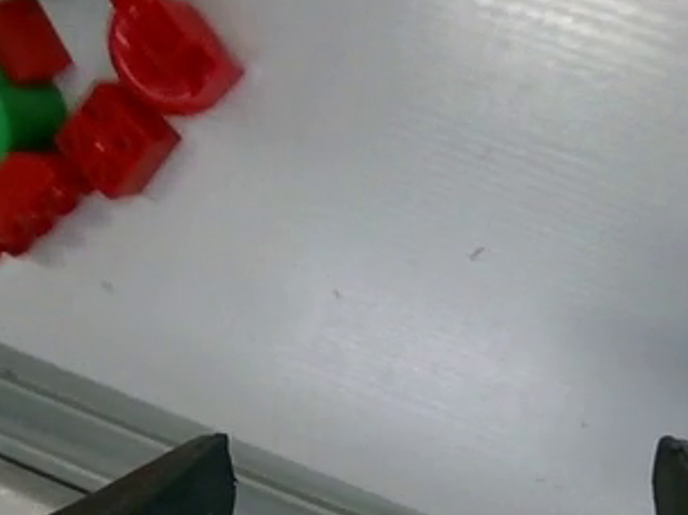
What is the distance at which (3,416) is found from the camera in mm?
436

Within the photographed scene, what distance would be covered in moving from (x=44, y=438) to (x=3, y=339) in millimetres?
51

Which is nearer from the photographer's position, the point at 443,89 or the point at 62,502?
the point at 443,89

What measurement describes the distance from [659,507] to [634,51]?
0.598ft

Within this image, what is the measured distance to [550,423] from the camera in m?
0.316

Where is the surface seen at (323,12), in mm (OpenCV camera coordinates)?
(-6, -85, 323)

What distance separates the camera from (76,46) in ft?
1.207

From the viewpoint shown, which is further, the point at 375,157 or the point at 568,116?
the point at 375,157

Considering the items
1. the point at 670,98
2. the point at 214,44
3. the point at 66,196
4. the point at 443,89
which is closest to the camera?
the point at 670,98

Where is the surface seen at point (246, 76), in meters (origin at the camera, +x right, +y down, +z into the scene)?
(-0.034, -0.065, 0.340)

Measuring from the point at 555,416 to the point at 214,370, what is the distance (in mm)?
141

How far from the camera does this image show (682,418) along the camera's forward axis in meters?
0.295

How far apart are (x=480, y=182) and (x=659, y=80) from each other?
69 millimetres

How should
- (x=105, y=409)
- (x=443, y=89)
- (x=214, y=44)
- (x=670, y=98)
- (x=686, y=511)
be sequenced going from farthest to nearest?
(x=105, y=409) > (x=214, y=44) > (x=443, y=89) > (x=670, y=98) > (x=686, y=511)

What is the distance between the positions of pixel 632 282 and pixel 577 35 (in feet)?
0.273

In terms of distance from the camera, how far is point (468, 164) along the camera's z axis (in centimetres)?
31.1

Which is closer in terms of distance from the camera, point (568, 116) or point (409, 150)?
point (568, 116)

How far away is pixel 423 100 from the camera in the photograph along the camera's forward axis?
31.3cm

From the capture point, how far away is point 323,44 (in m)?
0.325

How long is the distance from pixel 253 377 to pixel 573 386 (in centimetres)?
13.0

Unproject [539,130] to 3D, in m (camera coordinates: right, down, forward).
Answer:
(0.066, -0.043, 0.298)

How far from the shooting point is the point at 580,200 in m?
0.297

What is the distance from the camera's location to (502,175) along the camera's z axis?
30.7 cm
